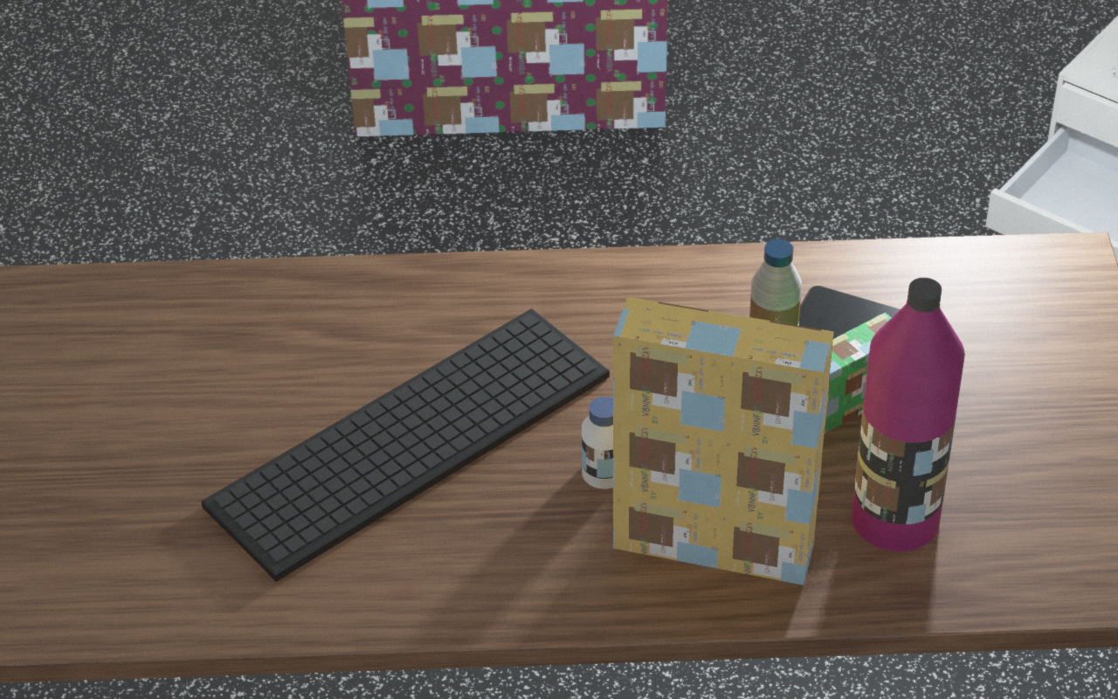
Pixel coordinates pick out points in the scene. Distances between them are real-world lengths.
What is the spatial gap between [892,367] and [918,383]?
28 mm

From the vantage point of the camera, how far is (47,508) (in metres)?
2.280

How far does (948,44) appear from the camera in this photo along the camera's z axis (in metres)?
4.337

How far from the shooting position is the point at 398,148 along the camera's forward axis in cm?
413.3

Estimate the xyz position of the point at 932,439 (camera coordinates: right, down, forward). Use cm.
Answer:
(35.1, 8.4, 211.3)

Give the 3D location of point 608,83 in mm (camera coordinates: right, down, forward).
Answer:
(90, -484, 4087)

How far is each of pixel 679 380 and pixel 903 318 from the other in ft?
0.700

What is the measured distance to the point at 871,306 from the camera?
8.085 feet

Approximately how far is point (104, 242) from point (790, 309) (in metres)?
1.930

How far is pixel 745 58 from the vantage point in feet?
14.153

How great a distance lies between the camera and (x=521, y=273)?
252.5 cm

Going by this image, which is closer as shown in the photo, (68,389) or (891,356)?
(891,356)

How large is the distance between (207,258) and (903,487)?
2.026 meters

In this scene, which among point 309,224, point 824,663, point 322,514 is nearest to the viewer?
point 322,514

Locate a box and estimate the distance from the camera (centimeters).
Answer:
[718,438], 208.1 centimeters

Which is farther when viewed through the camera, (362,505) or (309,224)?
(309,224)

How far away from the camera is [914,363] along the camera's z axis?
2054mm

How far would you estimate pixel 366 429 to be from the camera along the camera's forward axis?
2.329m
